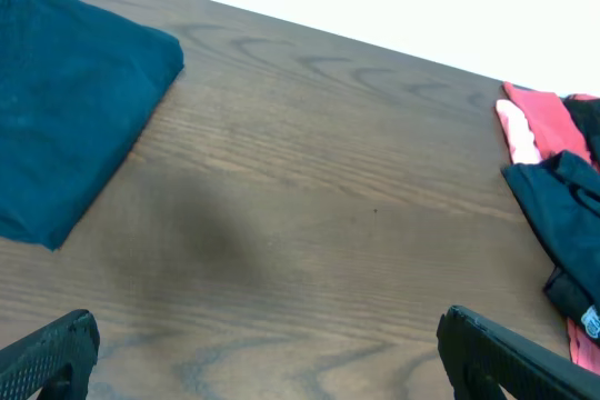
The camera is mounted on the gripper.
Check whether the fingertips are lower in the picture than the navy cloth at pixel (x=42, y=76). Yes.
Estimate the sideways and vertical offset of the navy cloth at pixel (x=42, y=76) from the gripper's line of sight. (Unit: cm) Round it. Left: 25 cm / up: 2 cm.
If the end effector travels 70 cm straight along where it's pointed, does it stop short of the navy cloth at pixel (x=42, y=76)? No.
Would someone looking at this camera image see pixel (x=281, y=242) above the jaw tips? Yes.
